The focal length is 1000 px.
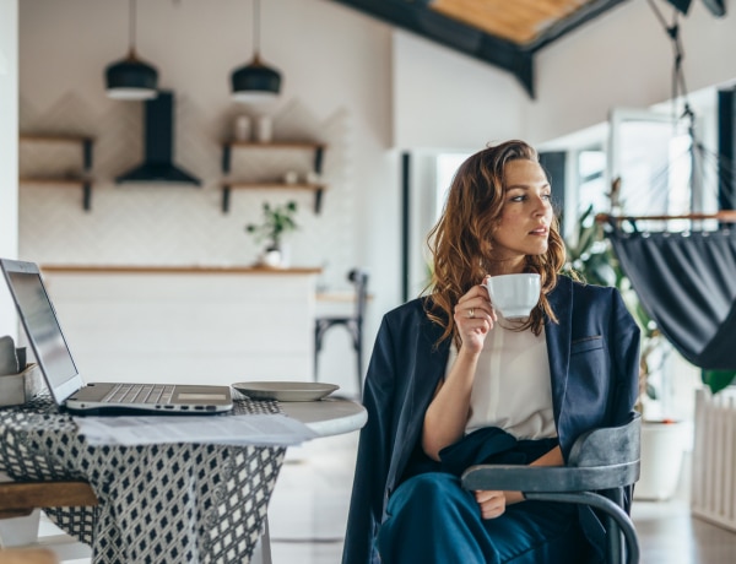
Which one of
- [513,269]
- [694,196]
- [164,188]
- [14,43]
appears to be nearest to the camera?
[513,269]

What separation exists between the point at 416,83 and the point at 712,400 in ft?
14.7

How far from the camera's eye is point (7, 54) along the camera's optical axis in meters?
2.86

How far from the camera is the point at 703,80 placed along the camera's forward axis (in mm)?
5012

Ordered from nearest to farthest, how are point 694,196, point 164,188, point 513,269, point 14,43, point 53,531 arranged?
1. point 513,269
2. point 14,43
3. point 53,531
4. point 694,196
5. point 164,188

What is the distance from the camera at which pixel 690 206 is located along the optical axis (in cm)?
524

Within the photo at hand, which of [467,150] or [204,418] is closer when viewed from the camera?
[204,418]

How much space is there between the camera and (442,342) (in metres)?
1.97

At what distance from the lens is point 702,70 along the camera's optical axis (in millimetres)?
5031

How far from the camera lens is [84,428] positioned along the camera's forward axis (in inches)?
54.2

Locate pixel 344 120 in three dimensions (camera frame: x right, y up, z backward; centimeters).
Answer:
(-19, 131, -811)

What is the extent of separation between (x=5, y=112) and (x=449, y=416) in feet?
5.42

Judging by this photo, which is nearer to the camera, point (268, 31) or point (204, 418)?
point (204, 418)

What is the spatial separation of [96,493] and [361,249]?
666cm

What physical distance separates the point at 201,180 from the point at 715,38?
4.31 meters

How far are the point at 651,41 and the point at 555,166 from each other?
6.19 feet

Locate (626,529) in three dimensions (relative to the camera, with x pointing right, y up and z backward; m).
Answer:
(0.43, -0.41, -1.66)

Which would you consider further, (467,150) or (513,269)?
(467,150)

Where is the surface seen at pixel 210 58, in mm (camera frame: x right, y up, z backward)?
(-1257, 1785, -7957)

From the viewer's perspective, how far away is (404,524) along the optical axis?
5.56 feet

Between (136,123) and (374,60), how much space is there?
1.99 m

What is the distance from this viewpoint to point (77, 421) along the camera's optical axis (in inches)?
57.4

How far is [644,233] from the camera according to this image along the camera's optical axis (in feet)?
13.0
